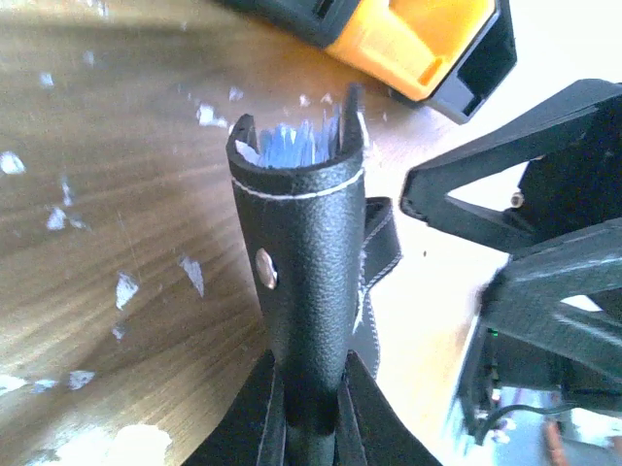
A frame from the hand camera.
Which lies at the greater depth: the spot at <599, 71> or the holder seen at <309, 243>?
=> Depth comparison of the spot at <599, 71> and the holder seen at <309, 243>: the farther is the spot at <599, 71>.
